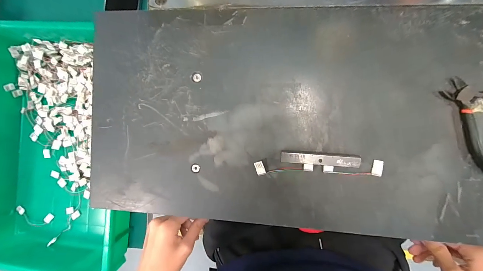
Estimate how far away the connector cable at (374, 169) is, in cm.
27.8
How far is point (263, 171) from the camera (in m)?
0.285
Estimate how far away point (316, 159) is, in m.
0.273
